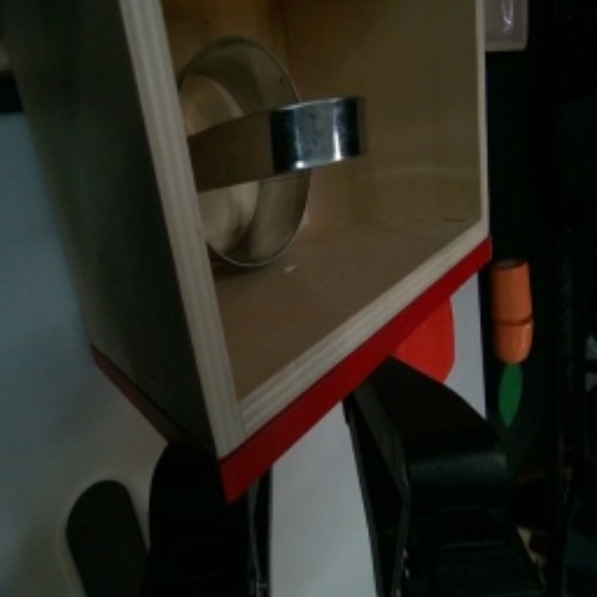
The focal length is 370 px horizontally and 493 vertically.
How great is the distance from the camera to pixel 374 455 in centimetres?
11.5

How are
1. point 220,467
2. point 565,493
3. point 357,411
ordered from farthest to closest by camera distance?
1. point 565,493
2. point 357,411
3. point 220,467

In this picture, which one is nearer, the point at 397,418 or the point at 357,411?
the point at 397,418

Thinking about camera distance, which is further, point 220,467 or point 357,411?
point 357,411

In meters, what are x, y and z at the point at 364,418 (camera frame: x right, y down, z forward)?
(0.020, 0.027, 0.109)

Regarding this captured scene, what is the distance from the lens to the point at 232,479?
0.233ft

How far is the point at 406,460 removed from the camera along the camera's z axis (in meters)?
0.077

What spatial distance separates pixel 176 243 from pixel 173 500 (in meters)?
0.037

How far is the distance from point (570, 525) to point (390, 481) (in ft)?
1.559

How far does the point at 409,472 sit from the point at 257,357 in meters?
0.038

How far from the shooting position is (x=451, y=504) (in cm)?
7.1

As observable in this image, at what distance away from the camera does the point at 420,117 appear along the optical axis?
0.133m

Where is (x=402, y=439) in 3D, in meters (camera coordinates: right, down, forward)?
(0.023, 0.023, 0.079)

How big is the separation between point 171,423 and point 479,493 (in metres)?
0.066

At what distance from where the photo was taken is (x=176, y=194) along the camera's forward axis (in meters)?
0.060

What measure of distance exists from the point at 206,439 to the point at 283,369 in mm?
20

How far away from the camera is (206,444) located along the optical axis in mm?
72

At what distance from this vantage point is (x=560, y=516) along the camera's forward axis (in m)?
0.447

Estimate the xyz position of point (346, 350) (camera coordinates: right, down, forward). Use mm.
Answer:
(12, 10, 93)

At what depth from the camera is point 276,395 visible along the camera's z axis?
0.263ft

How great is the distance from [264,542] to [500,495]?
0.209 ft

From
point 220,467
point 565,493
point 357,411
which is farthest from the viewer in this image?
point 565,493

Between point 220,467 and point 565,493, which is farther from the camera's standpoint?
point 565,493
